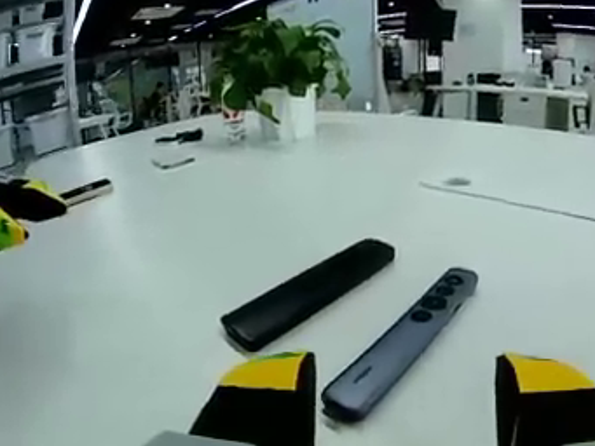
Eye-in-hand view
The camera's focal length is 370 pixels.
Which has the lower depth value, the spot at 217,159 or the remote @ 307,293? The remote @ 307,293.
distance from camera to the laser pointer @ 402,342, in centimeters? 19.0 cm.
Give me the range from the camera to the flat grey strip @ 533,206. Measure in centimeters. 35.4 cm.
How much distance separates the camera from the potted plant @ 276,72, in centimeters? 73.0 cm.
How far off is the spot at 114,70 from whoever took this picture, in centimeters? 538.5 cm.
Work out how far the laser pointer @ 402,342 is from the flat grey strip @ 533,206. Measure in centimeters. 27.8 cm.
